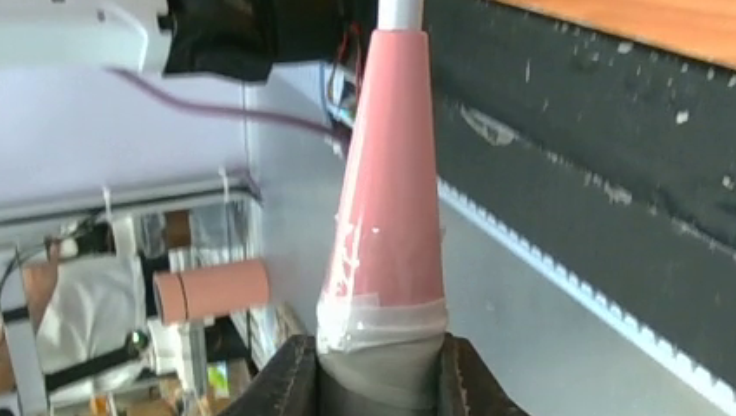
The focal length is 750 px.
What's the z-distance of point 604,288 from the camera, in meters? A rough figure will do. 0.36 meters.
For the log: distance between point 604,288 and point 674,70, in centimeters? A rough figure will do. 11 centimeters.
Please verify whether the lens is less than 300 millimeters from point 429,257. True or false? True.
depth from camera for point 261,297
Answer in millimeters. 998 millimeters.
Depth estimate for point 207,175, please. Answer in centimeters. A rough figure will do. 97 centimeters.
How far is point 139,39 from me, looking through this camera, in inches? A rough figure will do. 20 inches.
